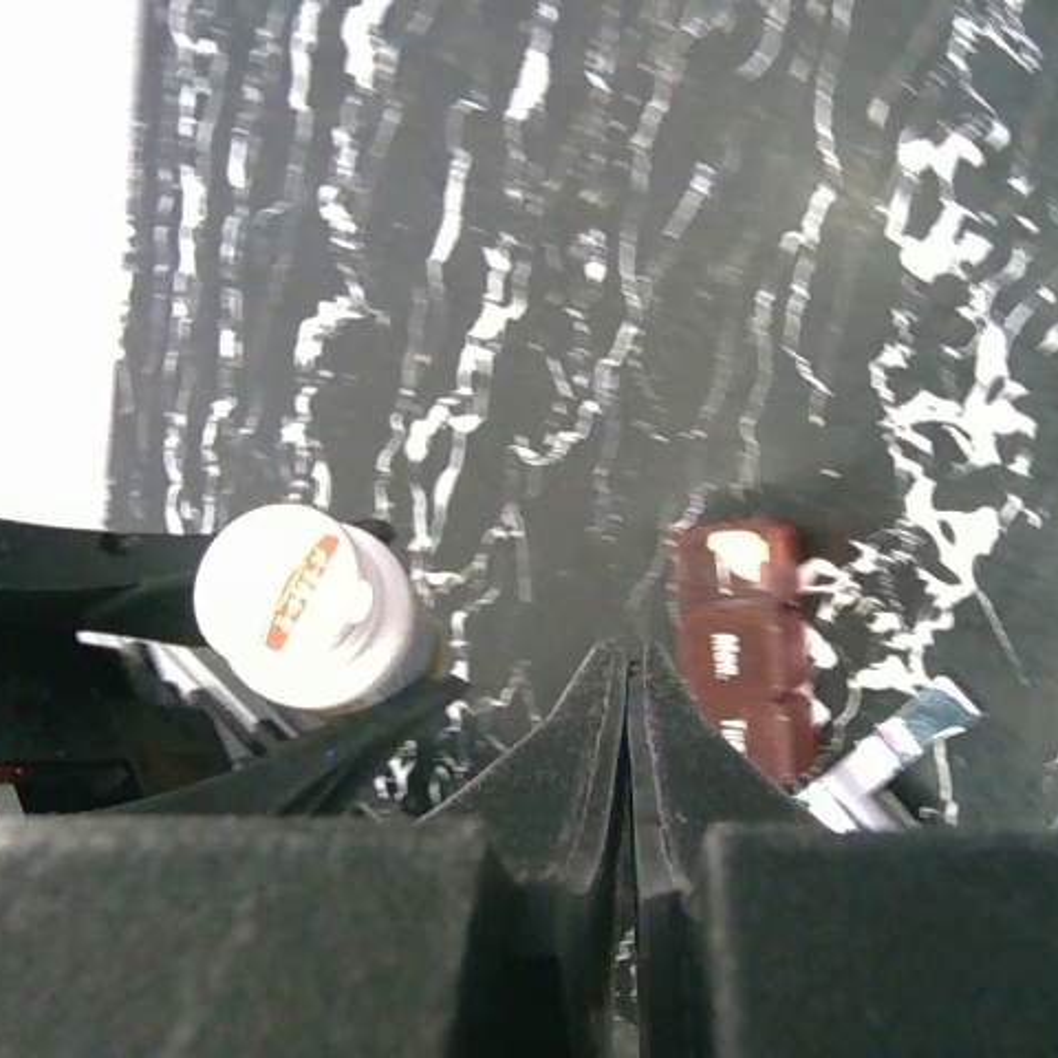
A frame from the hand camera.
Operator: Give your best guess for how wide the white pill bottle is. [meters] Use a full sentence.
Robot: A grasp on the white pill bottle requires a jaw opening of about 0.05 m.
